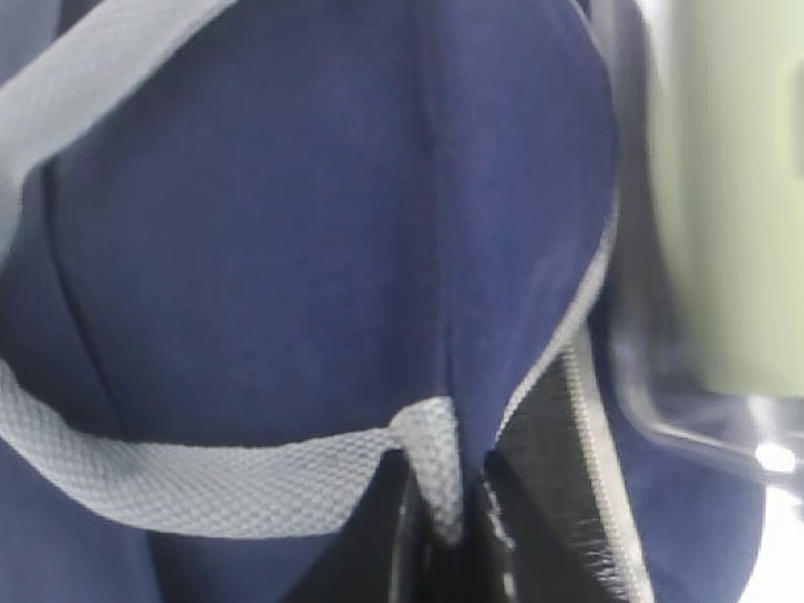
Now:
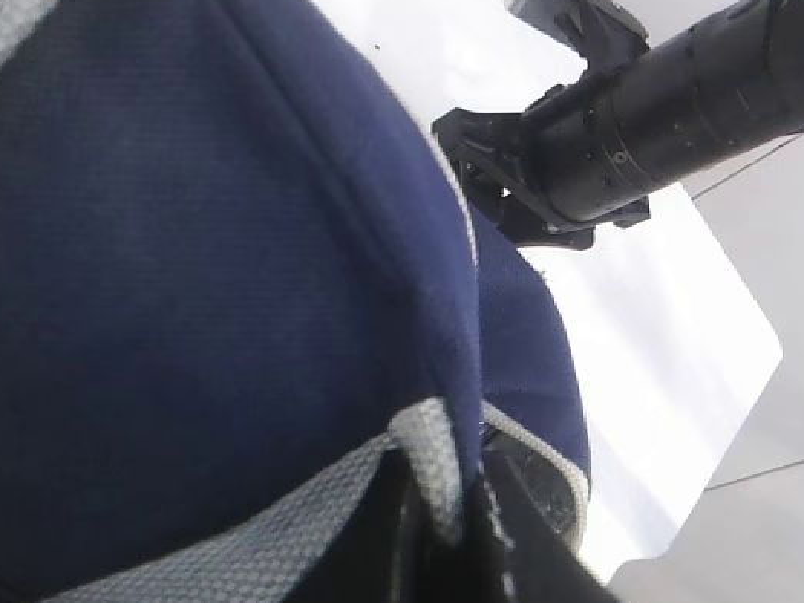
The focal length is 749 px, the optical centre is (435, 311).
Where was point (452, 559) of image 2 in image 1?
on the gripper
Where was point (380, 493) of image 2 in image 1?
on the gripper
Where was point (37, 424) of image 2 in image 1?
hidden
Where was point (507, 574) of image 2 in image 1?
on the gripper
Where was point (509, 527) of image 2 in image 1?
on the gripper
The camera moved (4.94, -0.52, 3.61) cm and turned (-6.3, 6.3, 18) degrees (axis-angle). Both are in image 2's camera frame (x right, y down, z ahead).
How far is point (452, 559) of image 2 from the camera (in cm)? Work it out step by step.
In image 1: it moves with the camera, so can't triangulate
Depth ≈ 9.7 cm
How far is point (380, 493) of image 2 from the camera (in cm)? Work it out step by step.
In image 1: it moves with the camera, so can't triangulate
Depth ≈ 10.0 cm
